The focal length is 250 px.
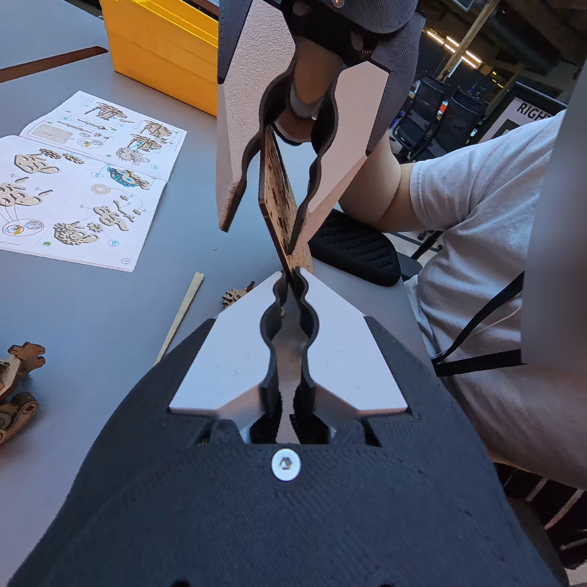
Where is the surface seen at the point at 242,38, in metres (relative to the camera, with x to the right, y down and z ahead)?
(-0.023, -0.115, 0.111)

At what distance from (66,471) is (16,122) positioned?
1.180 feet

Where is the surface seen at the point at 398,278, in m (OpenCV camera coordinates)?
(0.160, -0.023, 0.376)

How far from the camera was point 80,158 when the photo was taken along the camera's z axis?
27.1 centimetres

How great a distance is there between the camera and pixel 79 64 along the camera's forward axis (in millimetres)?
391

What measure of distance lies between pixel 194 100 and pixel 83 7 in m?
3.887

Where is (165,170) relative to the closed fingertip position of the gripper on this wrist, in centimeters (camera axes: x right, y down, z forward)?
(-16.6, -14.5, 16.7)

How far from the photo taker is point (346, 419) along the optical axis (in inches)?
2.56

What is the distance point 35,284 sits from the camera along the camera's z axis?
0.184 meters

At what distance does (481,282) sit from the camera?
311mm

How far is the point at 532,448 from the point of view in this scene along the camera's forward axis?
0.848 feet

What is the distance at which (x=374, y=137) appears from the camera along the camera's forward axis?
0.127m

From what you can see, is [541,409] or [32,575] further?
[541,409]

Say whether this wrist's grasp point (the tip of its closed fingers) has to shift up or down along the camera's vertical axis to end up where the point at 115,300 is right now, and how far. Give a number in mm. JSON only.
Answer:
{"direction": "down", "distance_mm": 20}

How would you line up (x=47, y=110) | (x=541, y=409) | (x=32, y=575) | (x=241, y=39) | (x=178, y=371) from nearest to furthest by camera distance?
(x=32, y=575)
(x=178, y=371)
(x=241, y=39)
(x=541, y=409)
(x=47, y=110)

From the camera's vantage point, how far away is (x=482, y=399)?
289 millimetres

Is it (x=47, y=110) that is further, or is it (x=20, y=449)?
(x=47, y=110)

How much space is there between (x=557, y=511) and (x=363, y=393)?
2.066 feet

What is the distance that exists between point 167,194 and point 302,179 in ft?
0.857

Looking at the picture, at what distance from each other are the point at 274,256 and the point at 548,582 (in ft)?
0.969

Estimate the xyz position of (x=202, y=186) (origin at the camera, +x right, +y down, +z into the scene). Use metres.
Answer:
(-0.124, -0.146, 0.336)

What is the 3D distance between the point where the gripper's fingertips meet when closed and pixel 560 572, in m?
0.563

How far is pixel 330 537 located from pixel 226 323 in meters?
0.068

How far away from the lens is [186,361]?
78mm

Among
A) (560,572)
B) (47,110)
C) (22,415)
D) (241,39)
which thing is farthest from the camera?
(560,572)

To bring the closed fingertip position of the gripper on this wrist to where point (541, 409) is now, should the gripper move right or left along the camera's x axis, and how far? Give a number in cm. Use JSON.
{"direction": "right", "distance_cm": 24.6}
